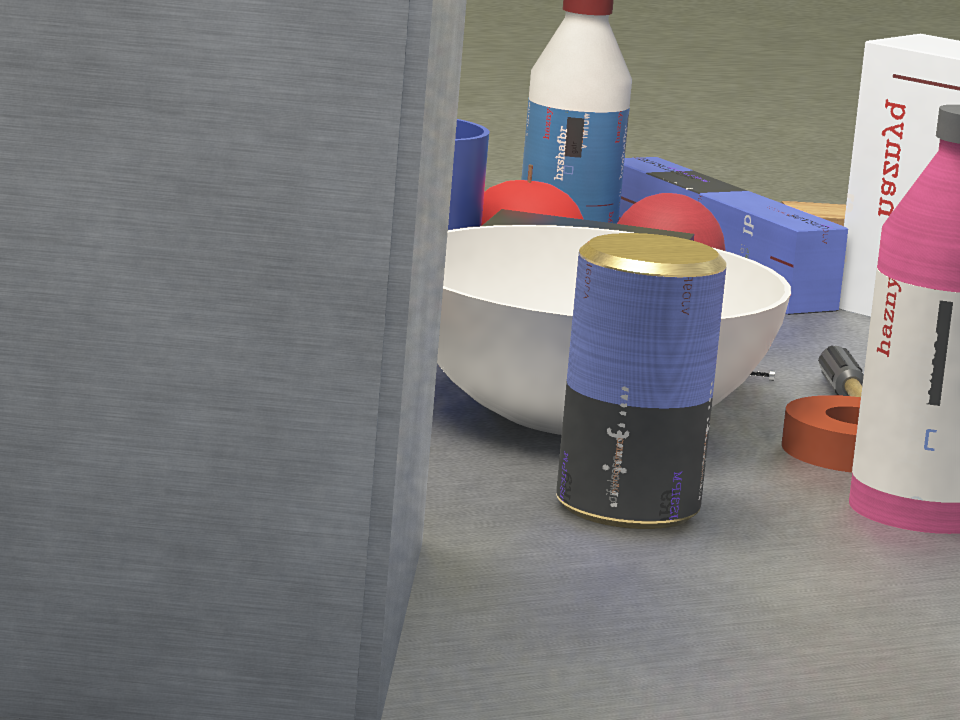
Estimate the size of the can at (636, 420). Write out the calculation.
Physical span ≈ 13.3 cm
Edges: (627, 527), (654, 234)
Span in pixels = sqrt((654 - 627)^2 + (527 - 234)^2) = 294 px
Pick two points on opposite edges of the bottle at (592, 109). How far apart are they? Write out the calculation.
Physical span ≈ 6.0 cm
Edges: (528, 103), (628, 113)
Span in pixels = sqrt((628 - 528)^2 + (113 - 103)^2) = 100 px
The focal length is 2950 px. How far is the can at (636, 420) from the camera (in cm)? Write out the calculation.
Distance = focal length * physical span / span in pixels = 2950 * 13.3 / 294 = 133.5 cm
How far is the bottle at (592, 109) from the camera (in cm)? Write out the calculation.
Distance = focal length * physical span / span in pixels = 2950 * 6.0 / 100 = 177.0 cm
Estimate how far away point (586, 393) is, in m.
1.31
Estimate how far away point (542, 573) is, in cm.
124.9
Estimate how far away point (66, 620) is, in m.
1.04
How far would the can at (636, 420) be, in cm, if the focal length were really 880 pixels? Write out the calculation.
Distance = focal length * physical span / span in pixels = 880 * 13.3 / 294 = 39.8 cm
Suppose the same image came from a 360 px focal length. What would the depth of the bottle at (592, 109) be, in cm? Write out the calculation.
Distance = focal length * physical span / span in pixels = 360 * 6.0 / 100 = 21.6 cm
